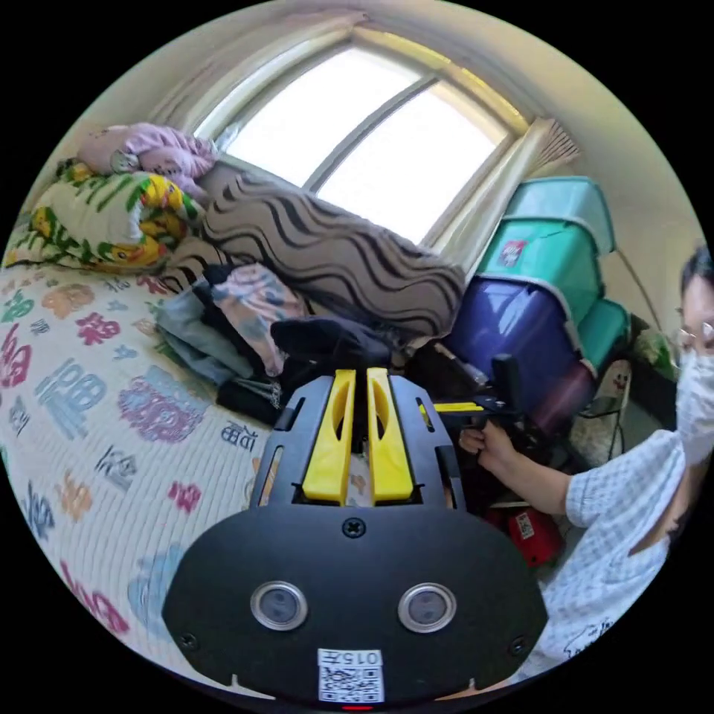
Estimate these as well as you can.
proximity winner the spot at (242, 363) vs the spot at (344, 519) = spot at (344, 519)
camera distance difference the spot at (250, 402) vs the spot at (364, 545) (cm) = 29.0
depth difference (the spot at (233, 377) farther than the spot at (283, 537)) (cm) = 29.2
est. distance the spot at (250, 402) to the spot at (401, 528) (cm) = 35.3
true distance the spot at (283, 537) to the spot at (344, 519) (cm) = 1.8
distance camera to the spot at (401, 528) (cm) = 4.5
